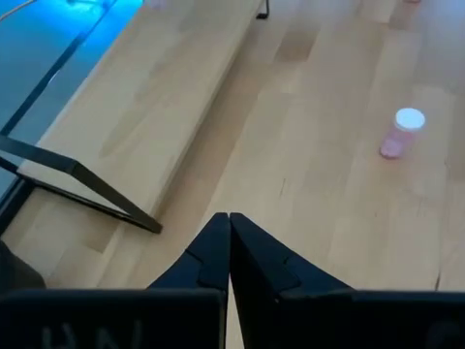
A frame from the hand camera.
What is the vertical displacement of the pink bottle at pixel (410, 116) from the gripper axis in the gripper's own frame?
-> 0.5 centimeters up.
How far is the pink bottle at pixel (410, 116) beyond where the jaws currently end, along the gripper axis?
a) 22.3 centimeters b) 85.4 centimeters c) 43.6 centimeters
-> a
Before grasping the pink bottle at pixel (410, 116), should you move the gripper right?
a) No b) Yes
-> b
